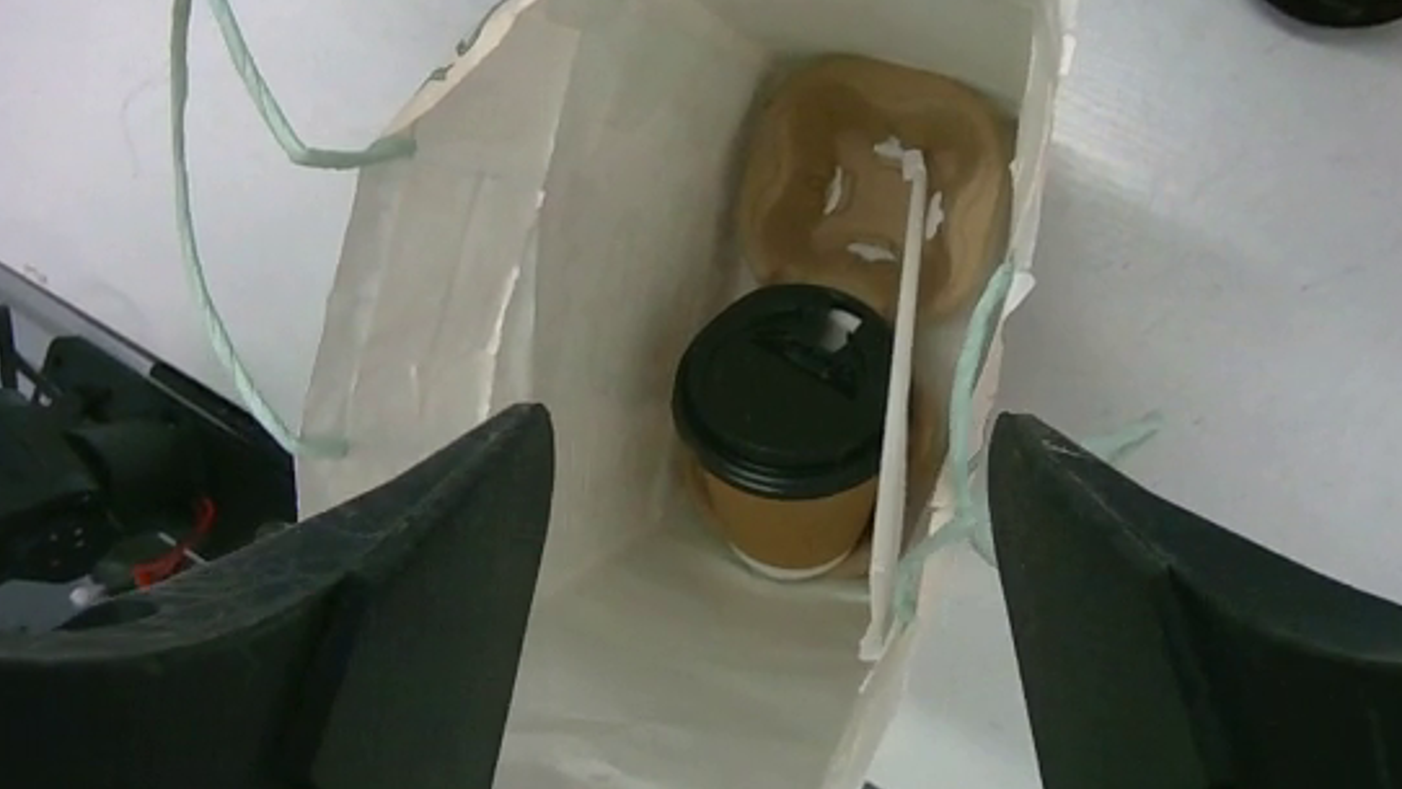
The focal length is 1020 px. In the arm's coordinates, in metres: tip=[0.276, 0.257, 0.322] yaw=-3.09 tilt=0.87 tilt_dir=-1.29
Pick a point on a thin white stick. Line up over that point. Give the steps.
Thin white stick: pixel (901, 309)
Going straight down, the gripper lands at: (953, 332)
Offset right in the image: about -0.015 m
Offset up in the image: about 0.010 m
Image right, in the arm's axes = (cos(yaw), sin(yaw)) = (cos(-3.09), sin(-3.09)) = (-0.999, -0.052)
Image up, in the arm's axes = (-sin(yaw), cos(yaw)) = (0.052, -0.999)
Move = offset right * image right + offset up * image up = -0.015 * (-0.999, -0.052) + 0.010 * (0.052, -0.999) = (0.016, -0.009) m
Goal = tip + move = (0.276, 0.257) + (0.016, -0.009) = (0.292, 0.248) m
Length of the move = sqrt(0.016^2 + (-0.009)^2) = 0.018 m
Lined up before the move (within 0.02 m)? 0.018 < 0.02, so yes
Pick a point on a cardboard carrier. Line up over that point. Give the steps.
Cardboard carrier: pixel (870, 151)
Going straight down, the gripper lands at: (953, 332)
Offset right in the image: about -0.040 m
Offset up in the image: about 0.079 m
Image right, in the arm's axes = (cos(yaw), sin(yaw)) = (cos(-3.09), sin(-3.09)) = (-0.999, -0.052)
Image up, in the arm's axes = (-sin(yaw), cos(yaw)) = (0.052, -0.999)
Move = offset right * image right + offset up * image up = -0.040 * (-0.999, -0.052) + 0.079 * (0.052, -0.999) = (0.044, -0.077) m
Goal = tip + move = (0.276, 0.257) + (0.044, -0.077) = (0.320, 0.180) m
Length of the move = sqrt(0.044^2 + (-0.077)^2) = 0.089 m
Lined up before the move (within 0.02 m)? 0.089 >= 0.02, so no
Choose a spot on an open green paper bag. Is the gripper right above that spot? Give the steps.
Open green paper bag: pixel (459, 280)
Going straight down, the gripper lands at: (953, 332)
Offset right in the image: about -0.106 m
Offset up in the image: about 0.020 m
Image right, in the arm's axes = (cos(yaw), sin(yaw)) = (cos(-3.09), sin(-3.09)) = (-0.999, -0.052)
Image up, in the arm's axes = (-sin(yaw), cos(yaw)) = (0.052, -0.999)
Move = offset right * image right + offset up * image up = -0.106 * (-0.999, -0.052) + 0.020 * (0.052, -0.999) = (0.107, -0.014) m
Goal = tip + move = (0.276, 0.257) + (0.107, -0.014) = (0.383, 0.243) m
Length of the move = sqrt(0.107^2 + (-0.014)^2) = 0.108 m
Lined up (within 0.02 m)? 0.108 >= 0.02, so no
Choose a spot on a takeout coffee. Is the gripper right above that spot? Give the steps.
Takeout coffee: pixel (787, 397)
Going straight down, the gripper lands at: (953, 332)
Offset right in the image: about -0.051 m
Offset up in the image: about -0.021 m
Image right, in the arm's axes = (cos(yaw), sin(yaw)) = (cos(-3.09), sin(-3.09)) = (-0.999, -0.052)
Image up, in the arm's axes = (-sin(yaw), cos(yaw)) = (0.052, -0.999)
Move = offset right * image right + offset up * image up = -0.051 * (-0.999, -0.052) + (-0.021) * (0.052, -0.999) = (0.050, 0.024) m
Goal = tip + move = (0.276, 0.257) + (0.050, 0.024) = (0.326, 0.281) m
Length of the move = sqrt(0.050^2 + 0.024^2) = 0.055 m
Lined up (within 0.02 m)? 0.055 >= 0.02, so no
